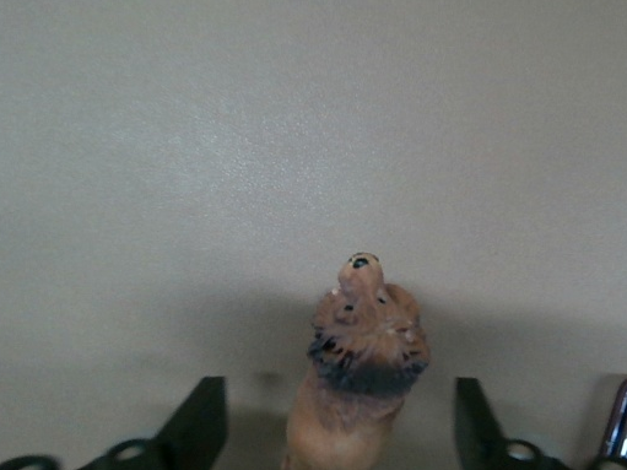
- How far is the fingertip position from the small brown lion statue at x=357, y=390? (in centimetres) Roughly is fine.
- 4 centimetres.
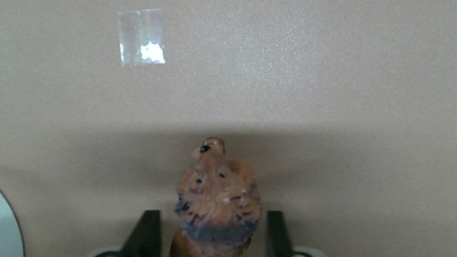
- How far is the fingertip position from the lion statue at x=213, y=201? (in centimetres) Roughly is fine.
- 6 centimetres.
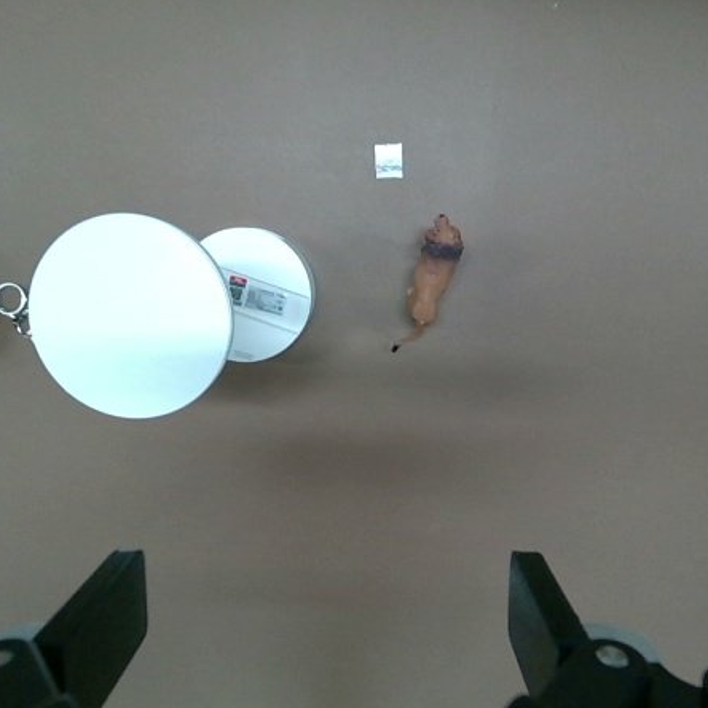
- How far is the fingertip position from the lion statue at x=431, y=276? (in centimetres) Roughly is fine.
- 37 centimetres.
